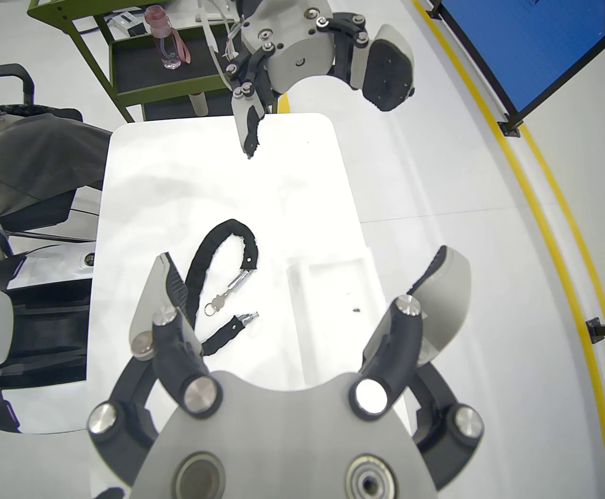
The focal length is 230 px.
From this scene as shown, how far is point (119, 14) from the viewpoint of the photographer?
1.533m

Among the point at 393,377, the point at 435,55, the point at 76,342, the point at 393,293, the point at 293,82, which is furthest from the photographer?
the point at 435,55

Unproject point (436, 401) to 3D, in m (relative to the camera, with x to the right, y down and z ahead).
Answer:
(0.046, 0.052, 0.069)

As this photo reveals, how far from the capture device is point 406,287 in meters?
1.104

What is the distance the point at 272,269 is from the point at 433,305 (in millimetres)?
426

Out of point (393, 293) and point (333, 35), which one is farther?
point (393, 293)

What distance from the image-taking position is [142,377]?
7.1 centimetres

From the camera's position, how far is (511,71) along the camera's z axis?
1520mm

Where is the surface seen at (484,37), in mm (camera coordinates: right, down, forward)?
(1605, -1724, 1660)

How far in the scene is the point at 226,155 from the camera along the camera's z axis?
56.9 cm

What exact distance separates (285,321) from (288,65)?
41.9cm

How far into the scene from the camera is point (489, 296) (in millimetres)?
1183

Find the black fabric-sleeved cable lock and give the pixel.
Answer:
(205, 252)

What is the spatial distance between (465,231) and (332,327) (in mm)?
1267

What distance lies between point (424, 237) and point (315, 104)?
3.439 ft

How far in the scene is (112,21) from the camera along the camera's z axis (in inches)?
60.45

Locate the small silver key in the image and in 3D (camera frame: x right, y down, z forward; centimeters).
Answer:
[218,299], at (-15.7, 12.0, 45.9)

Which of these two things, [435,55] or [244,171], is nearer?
[244,171]

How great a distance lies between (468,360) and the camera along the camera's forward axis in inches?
41.94
